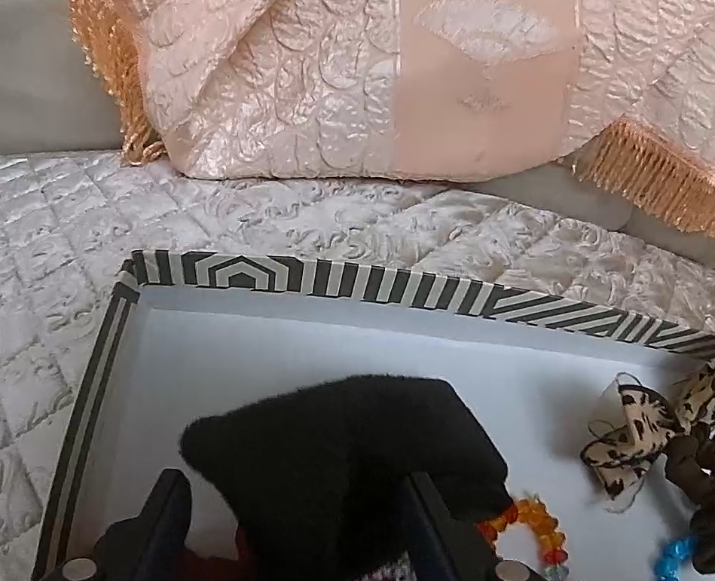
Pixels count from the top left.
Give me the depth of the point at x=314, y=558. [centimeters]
About 10.8 centimeters from the camera.
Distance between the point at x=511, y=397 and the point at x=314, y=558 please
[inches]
Best guess: 4.6 inches.
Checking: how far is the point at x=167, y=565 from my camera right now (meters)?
Maybe 0.077 meters.
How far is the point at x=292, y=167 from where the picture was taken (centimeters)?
It's roughly 26.3 centimeters from the lens.
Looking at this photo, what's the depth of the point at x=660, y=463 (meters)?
0.185 meters from the camera.
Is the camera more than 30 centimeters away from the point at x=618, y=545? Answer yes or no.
No
